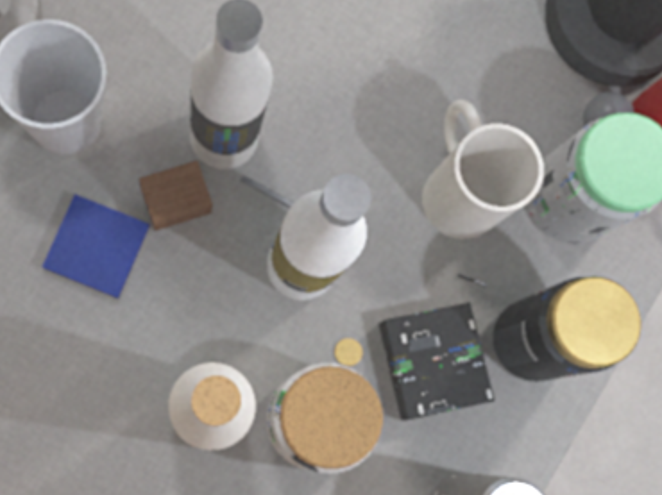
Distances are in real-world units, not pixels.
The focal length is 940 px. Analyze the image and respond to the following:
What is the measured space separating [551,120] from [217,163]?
0.308 m

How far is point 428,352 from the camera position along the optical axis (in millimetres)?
790

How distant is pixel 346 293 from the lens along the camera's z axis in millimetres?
817

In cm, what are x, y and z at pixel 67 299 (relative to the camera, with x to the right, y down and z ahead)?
(-22.2, 4.4, 77.9)

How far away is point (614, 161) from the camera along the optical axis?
75.0cm

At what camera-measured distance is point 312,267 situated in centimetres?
67.4

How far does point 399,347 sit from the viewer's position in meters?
0.787

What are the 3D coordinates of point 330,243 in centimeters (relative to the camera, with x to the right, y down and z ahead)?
(-0.1, -0.2, 64.5)

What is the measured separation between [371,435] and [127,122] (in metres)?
0.345

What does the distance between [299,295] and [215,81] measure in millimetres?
209

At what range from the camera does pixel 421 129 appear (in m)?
0.859

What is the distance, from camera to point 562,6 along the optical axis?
86.5 cm

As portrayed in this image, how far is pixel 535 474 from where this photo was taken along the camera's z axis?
81.1 centimetres
